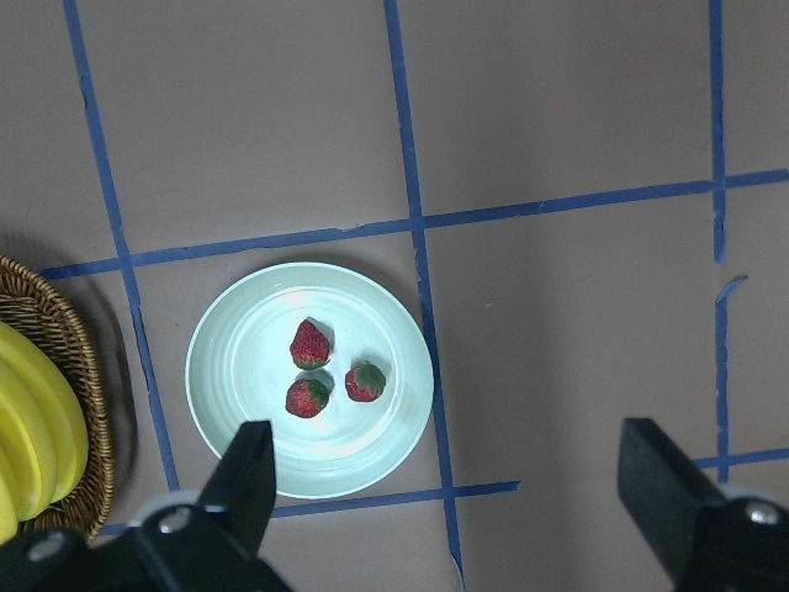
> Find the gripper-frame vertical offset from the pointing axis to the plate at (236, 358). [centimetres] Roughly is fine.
8 centimetres down
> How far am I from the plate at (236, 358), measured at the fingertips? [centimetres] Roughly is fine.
About 35 centimetres
